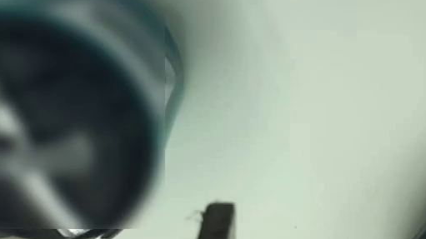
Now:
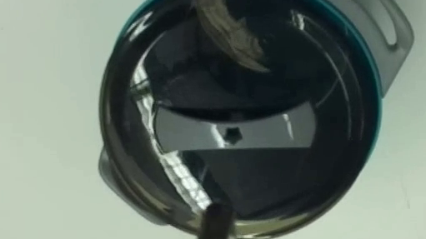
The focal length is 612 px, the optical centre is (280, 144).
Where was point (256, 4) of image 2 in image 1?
[27, 35]
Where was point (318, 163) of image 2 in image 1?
[104, 184]
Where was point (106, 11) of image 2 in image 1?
out of view
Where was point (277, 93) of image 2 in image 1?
[55, 120]
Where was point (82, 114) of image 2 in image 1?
out of view
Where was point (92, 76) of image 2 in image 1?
out of view
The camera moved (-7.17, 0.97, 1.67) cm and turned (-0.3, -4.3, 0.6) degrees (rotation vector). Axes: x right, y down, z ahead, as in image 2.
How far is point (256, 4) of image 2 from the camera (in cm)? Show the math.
In image 1: (27, 35)
Lens distortion: small
With the camera's turn undone = (27, 35) rotated by (0.3, 4.3, -0.6) degrees = (78, 37)
Parallax in x = 78 - 256 = -178 px
Pixels from centre = 78 - 280 = -202 px
Depth = (focal length * move right - pixels from centre * move ahead) / parallax = (612 * (-7.17) - (-202) * 1.67) / (-178) = (-4388.04 - (-337.34)) / (-178) = -4050.7 / (-178) = 22.8 cm
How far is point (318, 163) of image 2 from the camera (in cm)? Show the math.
In image 1: (104, 184)
Lens distortion: small
With the camera's turn undone = (104, 184) rotated by (0.3, 4.3, -0.6) degrees = (153, 182)
Parallax in x = 153 - 318 = -165 px
Pixels from centre = 153 - 280 = -127 px
Depth = (focal length * move right - pixels from centre * move ahead) / parallax = (612 * (-7.17) - (-127) * 1.67) / (-165) = (-4388.04 - (-212.09)) / (-165) = -4175.95 / (-165) = 25.3 cm
